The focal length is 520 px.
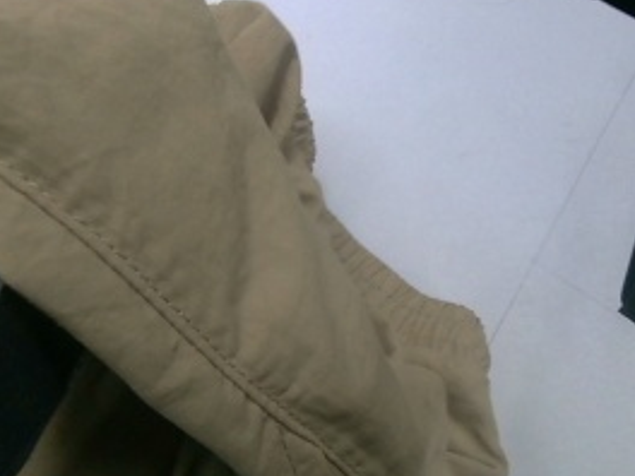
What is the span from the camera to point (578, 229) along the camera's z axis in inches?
10.25

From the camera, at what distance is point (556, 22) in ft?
1.153

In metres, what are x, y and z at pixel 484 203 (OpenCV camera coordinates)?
(0.084, -0.018, 0.260)

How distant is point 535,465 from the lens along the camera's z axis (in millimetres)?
195

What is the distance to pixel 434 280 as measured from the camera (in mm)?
232

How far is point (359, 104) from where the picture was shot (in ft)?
0.930

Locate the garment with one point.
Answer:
[188, 263]

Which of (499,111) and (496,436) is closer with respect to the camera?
(496,436)

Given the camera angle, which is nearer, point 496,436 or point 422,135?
point 496,436

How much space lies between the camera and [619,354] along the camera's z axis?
226mm

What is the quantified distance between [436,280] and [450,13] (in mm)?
200

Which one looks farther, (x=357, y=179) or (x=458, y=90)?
(x=458, y=90)

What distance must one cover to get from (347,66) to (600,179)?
0.154 m

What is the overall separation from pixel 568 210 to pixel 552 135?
5.2cm

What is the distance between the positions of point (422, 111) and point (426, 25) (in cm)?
7.7

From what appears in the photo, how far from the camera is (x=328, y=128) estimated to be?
0.270 meters

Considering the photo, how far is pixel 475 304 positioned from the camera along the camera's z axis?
0.229 m

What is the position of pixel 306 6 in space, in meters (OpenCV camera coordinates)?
(-0.006, -0.141, 0.321)
